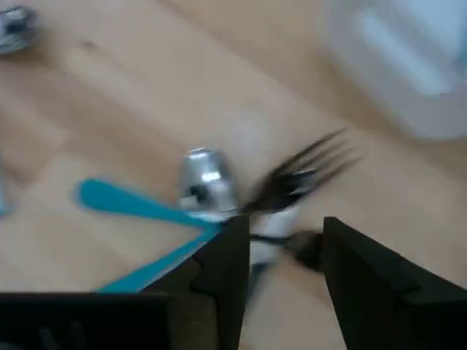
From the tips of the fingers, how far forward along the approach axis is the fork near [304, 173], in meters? approx. 0.089 meters
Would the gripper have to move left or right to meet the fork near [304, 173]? right
